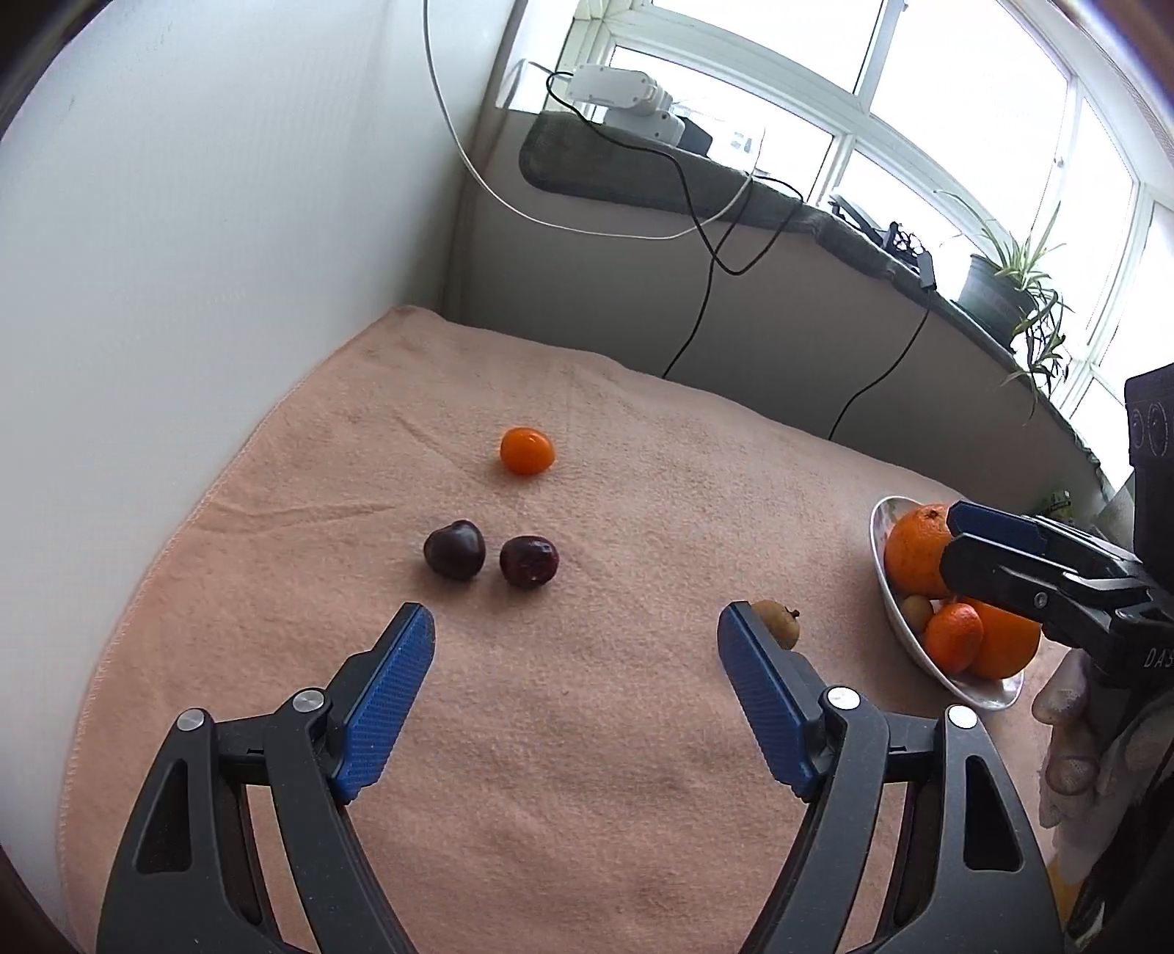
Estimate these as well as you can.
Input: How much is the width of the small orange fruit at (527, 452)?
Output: 28mm
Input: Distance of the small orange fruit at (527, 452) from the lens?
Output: 228mm
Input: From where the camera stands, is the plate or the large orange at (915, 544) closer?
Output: The large orange
